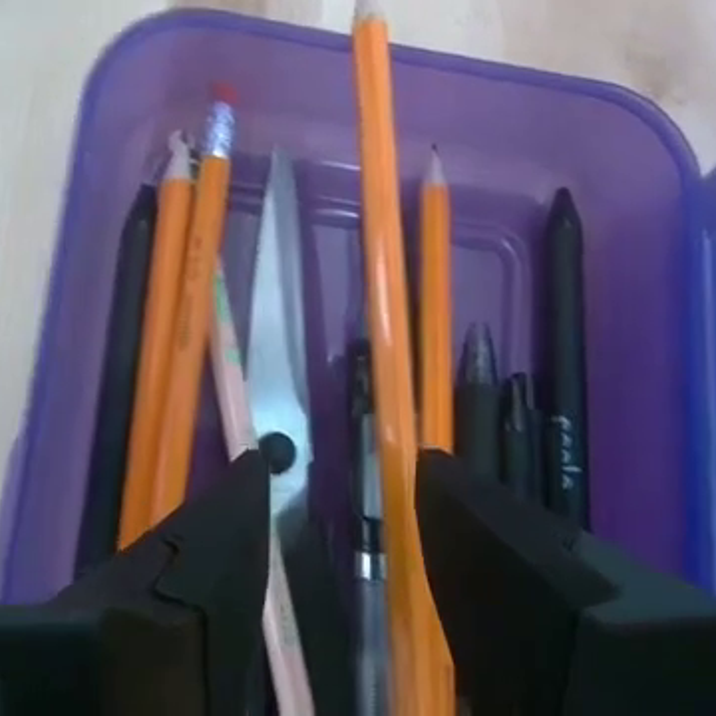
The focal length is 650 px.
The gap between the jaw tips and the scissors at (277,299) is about 2.5 inches.
